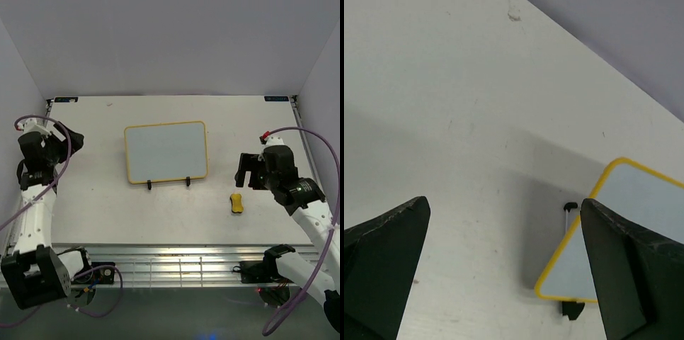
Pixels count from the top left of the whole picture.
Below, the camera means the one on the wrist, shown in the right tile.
Lateral offset, tool tip to the whiteboard at pixel (x=653, y=202), in mm? A rough figure will do.
right by 187 mm

fingertips to the whiteboard at pixel (x=653, y=202), forward component along the approach axis only, in mm? A rough figure will do.
around 117 mm

